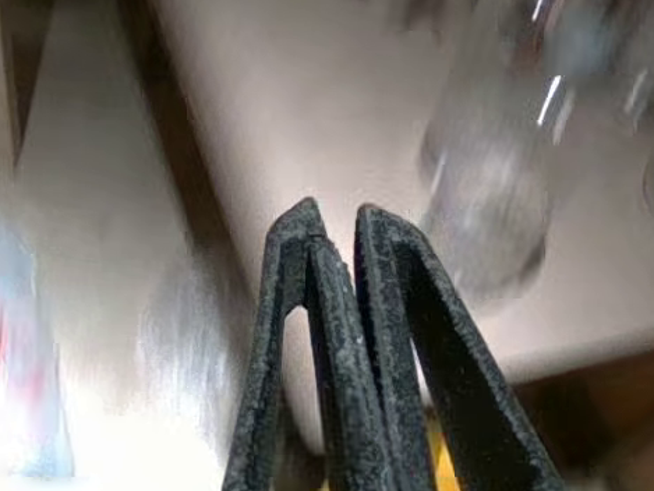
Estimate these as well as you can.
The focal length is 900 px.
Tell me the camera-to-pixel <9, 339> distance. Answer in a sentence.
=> The z-distance from the camera to pixel <9, 339> is 821 millimeters.
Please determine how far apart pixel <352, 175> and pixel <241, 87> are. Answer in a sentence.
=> A string stretched from pixel <352, 175> to pixel <241, 87> would measure 110 millimeters.
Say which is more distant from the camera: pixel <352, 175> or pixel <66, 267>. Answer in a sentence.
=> Measured from the camera, the farther of pixel <352, 175> and pixel <66, 267> is pixel <66, 267>.
